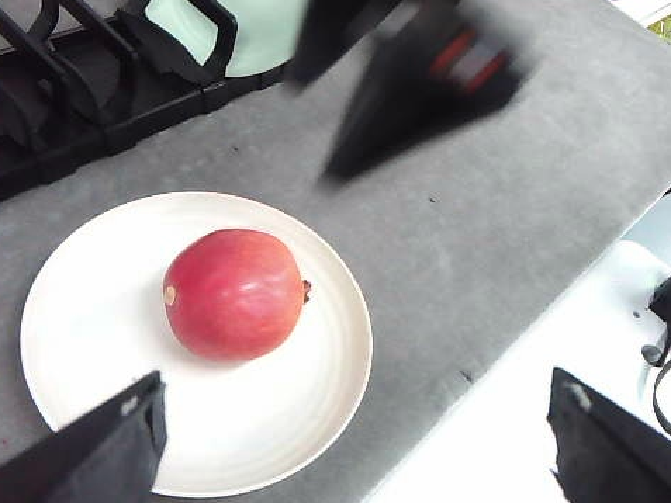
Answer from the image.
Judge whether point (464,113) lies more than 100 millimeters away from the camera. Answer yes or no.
Yes.
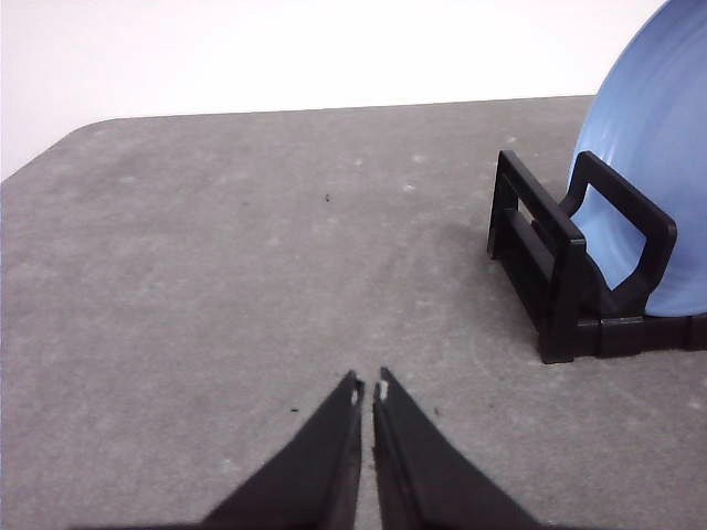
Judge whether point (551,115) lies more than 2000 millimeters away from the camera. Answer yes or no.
No.
